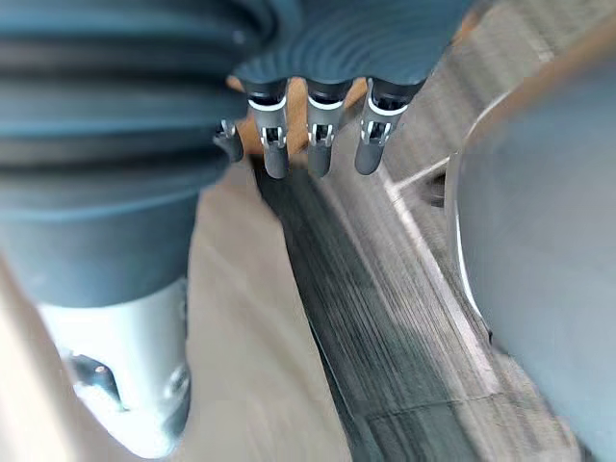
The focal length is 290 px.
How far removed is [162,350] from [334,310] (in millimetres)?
614

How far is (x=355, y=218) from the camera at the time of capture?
24.75 inches

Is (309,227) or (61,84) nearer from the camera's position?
(61,84)

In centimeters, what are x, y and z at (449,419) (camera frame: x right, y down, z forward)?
(30.2, 35.8, 58.7)

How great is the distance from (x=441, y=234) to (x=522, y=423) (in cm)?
37.8

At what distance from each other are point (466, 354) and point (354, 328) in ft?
0.720

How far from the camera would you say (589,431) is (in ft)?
0.417

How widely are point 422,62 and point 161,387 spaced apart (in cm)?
11.3

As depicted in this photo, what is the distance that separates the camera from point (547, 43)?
47.4 cm

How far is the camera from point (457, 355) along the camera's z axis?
1.860 ft

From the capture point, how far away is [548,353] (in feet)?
0.452

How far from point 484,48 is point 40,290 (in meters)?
0.690

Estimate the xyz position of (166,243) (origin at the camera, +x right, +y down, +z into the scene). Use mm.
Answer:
(-29, 0, 64)

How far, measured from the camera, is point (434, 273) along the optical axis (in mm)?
571

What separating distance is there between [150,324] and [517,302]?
171 millimetres

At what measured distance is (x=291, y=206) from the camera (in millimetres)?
689

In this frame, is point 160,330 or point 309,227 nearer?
point 160,330

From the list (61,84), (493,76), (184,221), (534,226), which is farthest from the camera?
(493,76)

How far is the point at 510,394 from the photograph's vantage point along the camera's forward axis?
534 millimetres

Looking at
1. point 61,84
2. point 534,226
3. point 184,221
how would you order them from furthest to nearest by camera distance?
point 534,226 → point 184,221 → point 61,84

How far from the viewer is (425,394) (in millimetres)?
601

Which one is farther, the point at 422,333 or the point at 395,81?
the point at 422,333

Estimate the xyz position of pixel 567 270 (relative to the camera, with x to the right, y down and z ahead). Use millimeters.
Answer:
(116, 12, 125)
